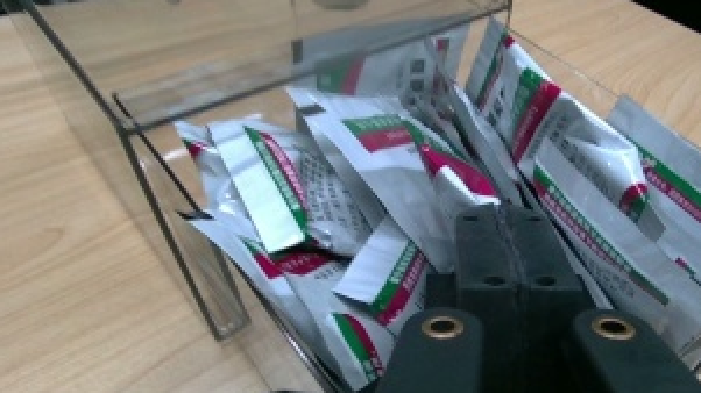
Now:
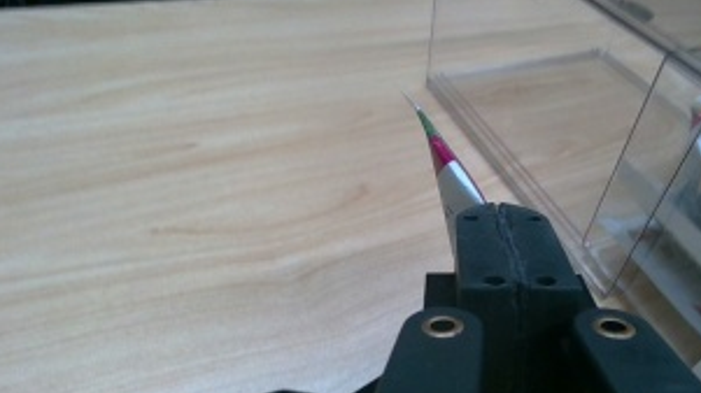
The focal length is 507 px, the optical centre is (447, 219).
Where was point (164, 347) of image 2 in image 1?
out of view
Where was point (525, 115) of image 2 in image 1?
[106, 158]
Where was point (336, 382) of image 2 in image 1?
out of view
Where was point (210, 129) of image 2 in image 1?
out of view
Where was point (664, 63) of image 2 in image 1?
[99, 108]
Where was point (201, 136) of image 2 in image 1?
out of view
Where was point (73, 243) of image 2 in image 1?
out of view
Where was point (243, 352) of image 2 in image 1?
out of view
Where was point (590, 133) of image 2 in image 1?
[126, 178]
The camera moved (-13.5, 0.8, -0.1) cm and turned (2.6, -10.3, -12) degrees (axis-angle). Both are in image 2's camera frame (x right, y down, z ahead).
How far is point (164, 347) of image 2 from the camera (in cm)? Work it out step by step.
Same point in image 1: out of view, so can't triangulate
Depth ≈ 18.4 cm
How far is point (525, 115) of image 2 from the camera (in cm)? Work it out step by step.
Same point in image 1: (106, 158)
Lens distortion: small
With the camera's turn undone = (106, 158) rotated by (-2.6, 10.3, 12) degrees = (242, 132)
Parallax in x = 242 - 525 = -283 px
Pixels from centre = 242 - 447 = -205 px
Depth = (focal length · move right - pixels from centre · move ahead) / parallax = (507 · (-13.5) - (-205) · (-0.1)) / (-283) = (-6844.5 - 20.5) / (-283) = -6865 / (-283) = 24.3 cm
